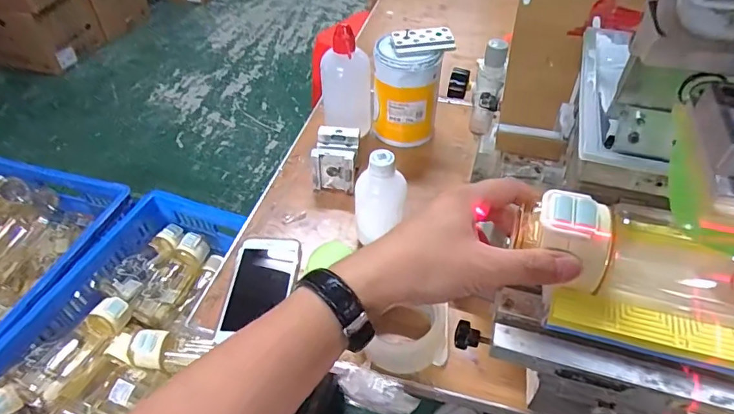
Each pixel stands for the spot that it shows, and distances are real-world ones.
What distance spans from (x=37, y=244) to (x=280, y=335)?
98.8 centimetres

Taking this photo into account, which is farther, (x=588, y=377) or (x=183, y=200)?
(x=183, y=200)

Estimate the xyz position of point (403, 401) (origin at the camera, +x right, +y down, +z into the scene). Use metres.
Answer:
(0.036, 0.192, 0.459)

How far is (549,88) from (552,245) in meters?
0.282

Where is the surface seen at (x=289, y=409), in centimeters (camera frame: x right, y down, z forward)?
(-4.8, 12.5, 28.7)

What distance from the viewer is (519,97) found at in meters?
0.549

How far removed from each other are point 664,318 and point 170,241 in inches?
41.64

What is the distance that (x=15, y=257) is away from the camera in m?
0.972

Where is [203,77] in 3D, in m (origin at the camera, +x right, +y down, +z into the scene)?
(-0.796, -0.629, 2.263)

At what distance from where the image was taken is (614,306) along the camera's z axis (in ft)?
1.039

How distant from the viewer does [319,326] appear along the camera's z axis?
287 mm

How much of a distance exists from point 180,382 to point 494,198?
24.4 cm

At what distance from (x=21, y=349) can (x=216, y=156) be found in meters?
1.079

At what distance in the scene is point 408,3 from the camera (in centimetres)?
113.9

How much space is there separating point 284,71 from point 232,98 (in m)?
0.337

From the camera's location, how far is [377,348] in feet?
1.647

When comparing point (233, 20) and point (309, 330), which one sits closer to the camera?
point (309, 330)

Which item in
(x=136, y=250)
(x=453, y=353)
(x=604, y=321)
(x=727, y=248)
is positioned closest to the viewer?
(x=727, y=248)

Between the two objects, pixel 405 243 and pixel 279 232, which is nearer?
pixel 405 243

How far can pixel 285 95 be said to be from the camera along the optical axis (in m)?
2.130

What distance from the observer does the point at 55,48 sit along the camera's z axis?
2356 millimetres

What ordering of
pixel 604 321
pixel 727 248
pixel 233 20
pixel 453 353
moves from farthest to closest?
pixel 233 20, pixel 453 353, pixel 604 321, pixel 727 248

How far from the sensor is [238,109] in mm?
2060
